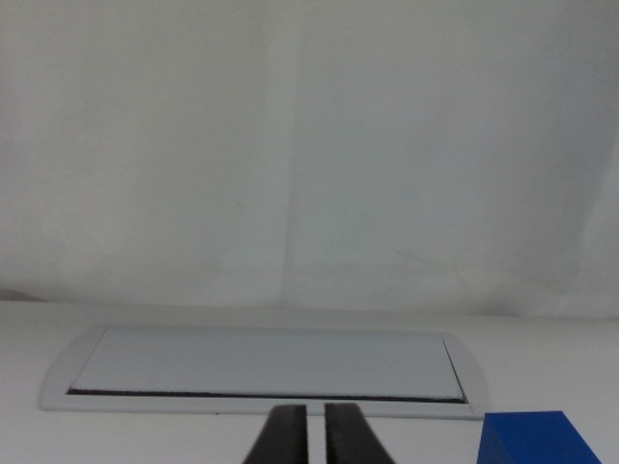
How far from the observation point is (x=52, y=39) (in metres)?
0.48

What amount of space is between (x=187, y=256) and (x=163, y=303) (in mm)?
57

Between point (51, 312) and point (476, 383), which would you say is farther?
point (51, 312)

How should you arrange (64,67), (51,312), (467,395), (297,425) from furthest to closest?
(51,312) > (64,67) > (467,395) > (297,425)

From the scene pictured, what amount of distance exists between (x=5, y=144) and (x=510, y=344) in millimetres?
464

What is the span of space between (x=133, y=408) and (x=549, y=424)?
10.66 inches

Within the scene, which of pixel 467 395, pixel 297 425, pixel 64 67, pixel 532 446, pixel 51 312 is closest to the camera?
pixel 297 425

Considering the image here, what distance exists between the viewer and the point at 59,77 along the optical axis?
49.0cm

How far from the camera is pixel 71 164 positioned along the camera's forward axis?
0.52 meters

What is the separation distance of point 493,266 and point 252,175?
24.7 cm

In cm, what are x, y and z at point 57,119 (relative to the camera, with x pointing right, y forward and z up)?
(-21.0, 50.5, 9.4)

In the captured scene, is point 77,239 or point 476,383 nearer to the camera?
point 476,383

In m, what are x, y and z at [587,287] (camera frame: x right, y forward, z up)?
(0.269, 0.564, -0.054)

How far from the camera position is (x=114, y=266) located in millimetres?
561

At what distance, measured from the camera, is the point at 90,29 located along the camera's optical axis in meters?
0.47

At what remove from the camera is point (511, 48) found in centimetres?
47.2

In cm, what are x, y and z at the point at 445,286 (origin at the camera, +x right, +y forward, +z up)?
(13.2, 56.7, -5.3)

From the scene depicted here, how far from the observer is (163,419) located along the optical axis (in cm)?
40.7

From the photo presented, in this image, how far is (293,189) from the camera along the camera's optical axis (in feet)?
1.70

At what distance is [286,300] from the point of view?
56.7 centimetres

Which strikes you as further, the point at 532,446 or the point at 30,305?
the point at 30,305

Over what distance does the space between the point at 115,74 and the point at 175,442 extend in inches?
11.41

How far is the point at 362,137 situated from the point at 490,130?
0.11 metres
